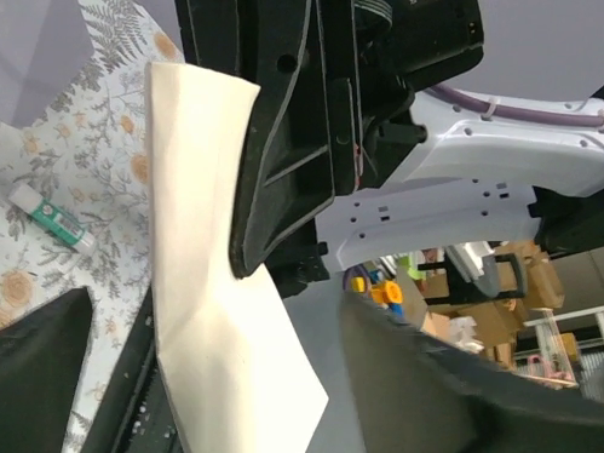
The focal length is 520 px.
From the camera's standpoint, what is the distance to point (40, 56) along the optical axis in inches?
19.52

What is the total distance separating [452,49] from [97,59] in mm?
431

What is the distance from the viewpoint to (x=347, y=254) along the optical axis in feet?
1.728

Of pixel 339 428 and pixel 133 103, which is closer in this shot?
pixel 133 103

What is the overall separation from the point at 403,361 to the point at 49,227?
16.16 inches

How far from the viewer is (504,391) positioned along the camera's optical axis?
0.082 meters

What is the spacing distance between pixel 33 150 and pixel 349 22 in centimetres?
35.0

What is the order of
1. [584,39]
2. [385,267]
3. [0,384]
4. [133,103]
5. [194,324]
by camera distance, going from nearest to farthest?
[0,384], [194,324], [133,103], [584,39], [385,267]

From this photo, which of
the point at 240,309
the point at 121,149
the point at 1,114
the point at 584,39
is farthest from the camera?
the point at 584,39

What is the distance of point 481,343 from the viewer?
10.971 ft

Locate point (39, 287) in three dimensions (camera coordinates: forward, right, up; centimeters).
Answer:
(41.0, -22.2, -5.2)

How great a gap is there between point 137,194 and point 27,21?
0.687ft

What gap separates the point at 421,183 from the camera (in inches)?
20.25

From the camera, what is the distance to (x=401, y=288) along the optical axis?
3.361ft

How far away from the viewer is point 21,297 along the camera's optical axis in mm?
393

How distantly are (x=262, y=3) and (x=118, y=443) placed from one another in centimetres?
38.7

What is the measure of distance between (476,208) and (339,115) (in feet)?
1.005

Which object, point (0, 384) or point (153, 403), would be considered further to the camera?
point (153, 403)

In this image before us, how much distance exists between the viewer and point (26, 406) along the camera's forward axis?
8.1 centimetres

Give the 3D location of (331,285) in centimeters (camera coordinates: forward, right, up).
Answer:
(85.7, 4.3, -9.5)

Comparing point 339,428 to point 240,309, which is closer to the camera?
point 240,309

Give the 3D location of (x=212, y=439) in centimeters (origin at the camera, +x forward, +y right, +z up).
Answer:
(15.3, -2.7, -6.4)

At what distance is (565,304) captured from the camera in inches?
173.33
